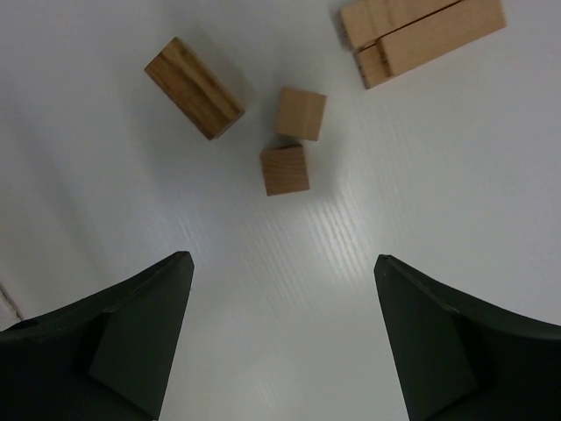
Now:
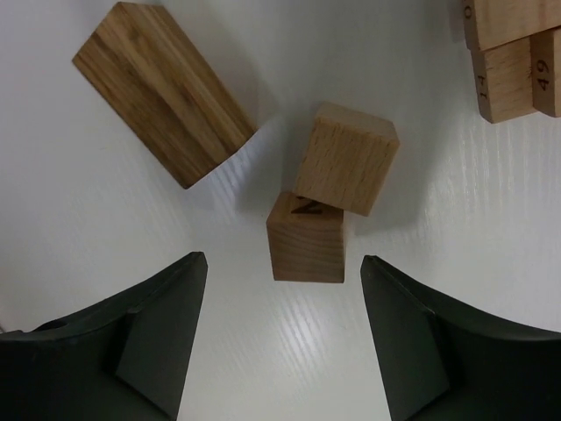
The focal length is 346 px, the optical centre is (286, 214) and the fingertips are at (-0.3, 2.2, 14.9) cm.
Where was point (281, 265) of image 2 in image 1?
[271, 182]
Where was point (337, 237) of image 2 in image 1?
[302, 159]
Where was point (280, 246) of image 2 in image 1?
[269, 169]
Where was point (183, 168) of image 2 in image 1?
[209, 127]
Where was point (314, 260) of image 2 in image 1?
[291, 175]
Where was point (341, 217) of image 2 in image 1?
[302, 149]
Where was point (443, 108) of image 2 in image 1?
[346, 87]
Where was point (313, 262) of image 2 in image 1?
[290, 177]
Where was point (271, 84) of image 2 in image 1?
[250, 80]
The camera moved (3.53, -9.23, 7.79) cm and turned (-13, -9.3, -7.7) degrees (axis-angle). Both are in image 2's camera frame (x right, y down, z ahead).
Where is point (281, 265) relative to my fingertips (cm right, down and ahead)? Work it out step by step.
In image 1: (271, 182)
Lens distortion: small
Corrected for the turn = (271, 182) rotated by (13, 9.3, 7.7) degrees = (338, 101)
Shift in y = 101 - 265 = -164 px
Pixels from centre = 101 - 214 = -113 px
Depth = (focal length · move down - pixels from centre · move ahead) / shift = (346 · (-9.23) - (-113) · 7.79) / (-164) = (-3193.58 - (-880.27)) / (-164) = -2313.31 / (-164) = 14.1 cm
Right of the camera = (x - centre x) · depth / focal length = (281 - 286) · 14.1 / 346 = -0.2 cm
Down from the camera = (y - centre y) · depth / focal length = (265 - 214) · 14.1 / 346 = 2.1 cm
From the fingertips = (right, down, depth) - fingertips = (-0.2, 2.1, 14.1) - (-0.3, 2.2, 14.9) = (0.1, -0.1, -0.8) cm
Between the fingers? yes
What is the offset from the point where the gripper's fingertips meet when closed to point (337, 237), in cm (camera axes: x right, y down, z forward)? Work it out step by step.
In image 1: (302, 159)
Lens distortion: small
Corrected for the turn = (302, 159) rotated by (13, 9.3, 7.7) degrees = (376, 79)
Shift in y = 79 - 237 = -158 px
Pixels from centre = 79 - 214 = -135 px
Depth = (focal length · move down - pixels from centre · move ahead) / shift = (346 · (-9.23) - (-135) · 7.79) / (-158) = (-3193.58 - (-1051.65)) / (-158) = -2141.93 / (-158) = 13.6 cm
Right of the camera = (x - centre x) · depth / focal length = (337 - 286) · 13.6 / 346 = 2.0 cm
Down from the camera = (y - centre y) · depth / focal length = (237 - 214) · 13.6 / 346 = 0.9 cm
From the fingertips = (right, down, depth) - fingertips = (2.0, 0.9, 13.6) - (-0.3, 2.2, 14.9) = (2.3, -1.3, -1.3) cm
Between the fingers? no
